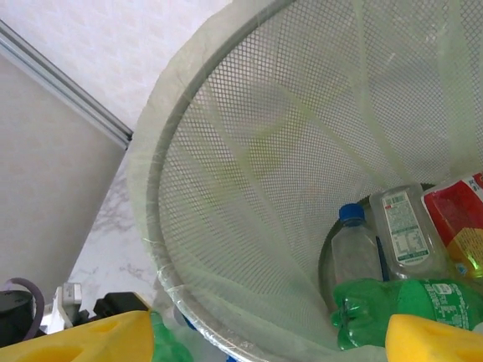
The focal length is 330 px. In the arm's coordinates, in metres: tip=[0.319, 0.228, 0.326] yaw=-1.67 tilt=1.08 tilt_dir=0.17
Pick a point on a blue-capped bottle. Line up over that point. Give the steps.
Blue-capped bottle: pixel (354, 246)
Spot straight below the gripper: (309, 349)
Gap right in the picture ≈ -0.024 m (measured parallel to the ground, though from here the point appears right of the landing spot)
Gap up in the picture ≈ 0.149 m
Picture right, in the arm's axes = (cos(yaw), sin(yaw)) = (cos(-1.67), sin(-1.67)) = (-0.099, -0.995)
Picture up, in the arm's axes = (-sin(yaw), cos(yaw)) = (0.995, -0.099)
Move = gap right × picture right + gap up × picture up = -0.024 × (-0.099, -0.995) + 0.149 × (0.995, -0.099) = (0.151, 0.009) m
Target = tip + move = (0.319, 0.228) + (0.151, 0.009) = (0.470, 0.237) m
Distance to move = √(0.151² + 0.009²) = 0.151 m
Lined up before moving (within 0.02 m)? 0.151 ≥ 0.02, so no
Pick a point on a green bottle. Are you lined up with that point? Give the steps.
Green bottle: pixel (367, 301)
Spot straight below the gripper: (309, 349)
Gap right in the picture ≈ -0.005 m (measured parallel to the ground, though from here the point appears right of the landing spot)
Gap up in the picture ≈ 0.061 m
Picture right, in the arm's axes = (cos(yaw), sin(yaw)) = (cos(-1.67), sin(-1.67)) = (-0.099, -0.995)
Picture up, in the arm's axes = (-sin(yaw), cos(yaw)) = (0.995, -0.099)
Move = gap right × picture right + gap up × picture up = -0.005 × (-0.099, -0.995) + 0.061 × (0.995, -0.099) = (0.061, -0.001) m
Target = tip + move = (0.319, 0.228) + (0.061, -0.001) = (0.380, 0.227) m
Distance to move = √(0.061² + (-0.001)²) = 0.061 m
Lined up (within 0.02 m)? 0.061 ≥ 0.02, so no
